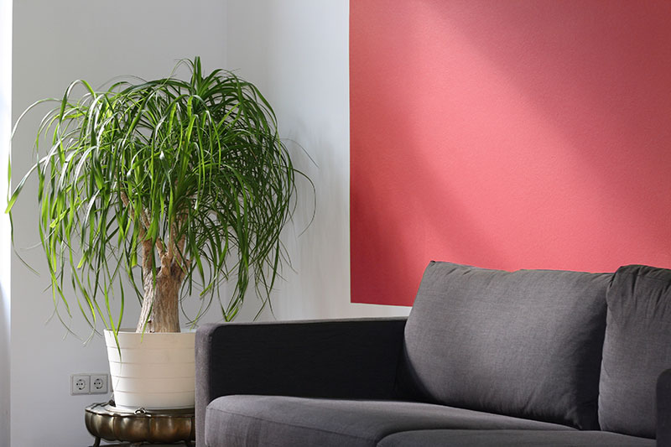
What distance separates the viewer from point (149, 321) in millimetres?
3494

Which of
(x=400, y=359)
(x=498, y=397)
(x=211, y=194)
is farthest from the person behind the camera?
(x=211, y=194)

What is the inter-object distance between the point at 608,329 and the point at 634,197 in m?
0.50

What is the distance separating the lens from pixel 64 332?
4.13 m

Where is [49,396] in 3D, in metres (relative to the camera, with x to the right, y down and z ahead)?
(-1.33, 0.80, 4.11)

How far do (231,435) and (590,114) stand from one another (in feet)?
4.54

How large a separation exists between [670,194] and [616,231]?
21cm

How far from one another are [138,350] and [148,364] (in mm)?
65

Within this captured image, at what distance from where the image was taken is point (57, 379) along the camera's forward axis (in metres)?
4.13

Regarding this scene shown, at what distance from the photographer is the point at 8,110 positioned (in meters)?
4.11

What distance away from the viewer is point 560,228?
272cm

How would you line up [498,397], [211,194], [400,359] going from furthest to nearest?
[211,194]
[400,359]
[498,397]

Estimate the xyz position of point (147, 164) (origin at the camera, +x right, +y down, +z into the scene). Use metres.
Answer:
(-0.71, -0.22, 3.33)

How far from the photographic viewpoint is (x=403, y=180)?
11.0ft

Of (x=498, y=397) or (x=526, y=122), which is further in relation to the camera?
(x=526, y=122)

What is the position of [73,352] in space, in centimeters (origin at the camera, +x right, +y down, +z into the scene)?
(-123, 61, 416)

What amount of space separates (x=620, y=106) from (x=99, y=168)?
1.81 metres

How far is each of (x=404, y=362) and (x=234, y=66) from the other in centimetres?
234

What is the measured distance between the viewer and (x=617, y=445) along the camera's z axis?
5.95 feet

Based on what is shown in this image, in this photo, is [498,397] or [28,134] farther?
[28,134]

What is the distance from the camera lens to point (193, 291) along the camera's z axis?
449cm

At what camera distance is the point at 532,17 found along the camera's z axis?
9.24 feet
